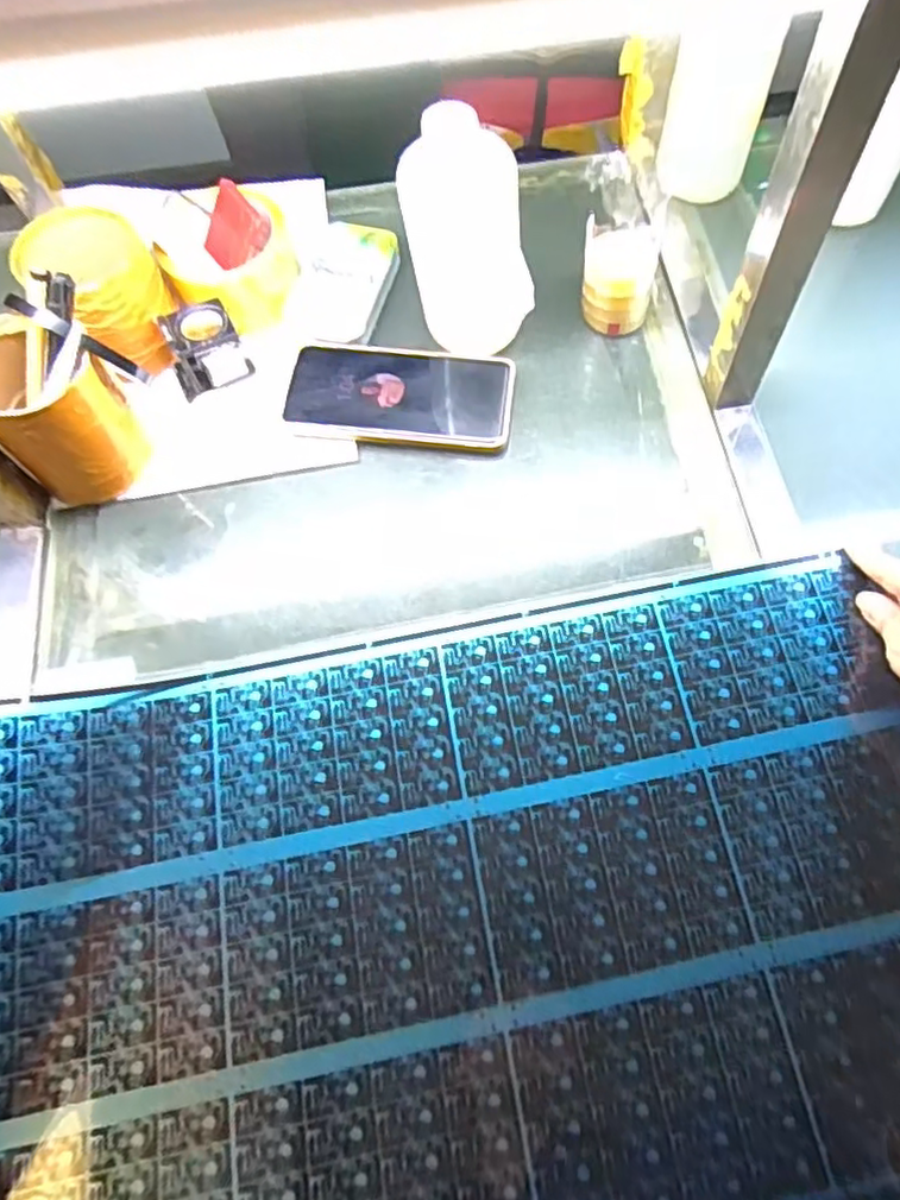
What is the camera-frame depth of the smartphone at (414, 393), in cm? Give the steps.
Edges: (288, 386), (512, 408)
True span across the line of sight ≈ 16.3 cm
Apparent span = √((512 - 288)² + (408 - 386)²) = 225 px
Focal length ≈ 750 px
Distance = focal length × true span / apparent span = 750 × 16.3 / 225 = 54.3 cm
